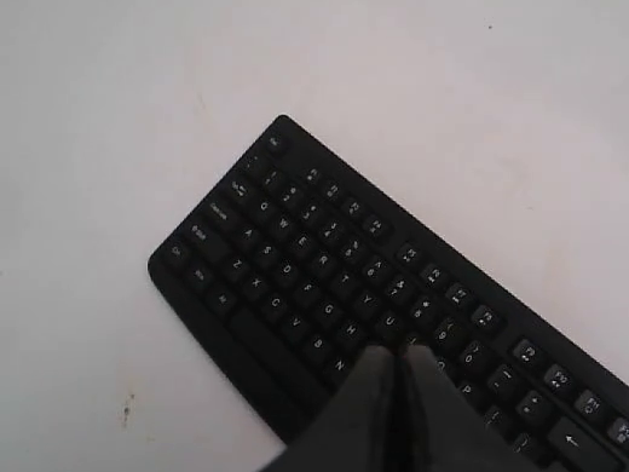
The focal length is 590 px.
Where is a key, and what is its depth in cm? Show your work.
Location: (595, 462)
Edges: (573, 465), (595, 440)
Size in the image = √((595 - 573)² + (465 - 440)²) = 33 px
Actual size ≈ 1.6 cm
Depth = focal length · actual size / size in the image = 590 · 1.6 / 33 = 28.6 cm
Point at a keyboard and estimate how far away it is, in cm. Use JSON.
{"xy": [296, 266], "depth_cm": 35.7}
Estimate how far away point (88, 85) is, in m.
0.475
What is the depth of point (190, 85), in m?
0.450
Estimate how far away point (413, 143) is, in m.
0.387
